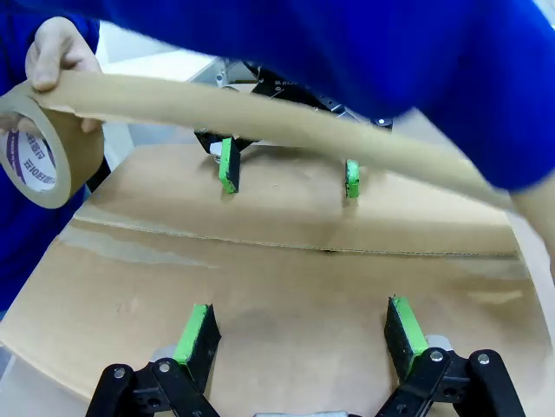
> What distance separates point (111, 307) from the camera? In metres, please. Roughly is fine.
0.17 m
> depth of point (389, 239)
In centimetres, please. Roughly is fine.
19 cm
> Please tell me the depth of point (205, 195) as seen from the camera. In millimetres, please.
238 mm
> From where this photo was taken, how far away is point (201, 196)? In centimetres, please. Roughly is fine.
24 cm
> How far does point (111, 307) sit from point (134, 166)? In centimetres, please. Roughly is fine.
16 cm
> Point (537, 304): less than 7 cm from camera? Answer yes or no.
No
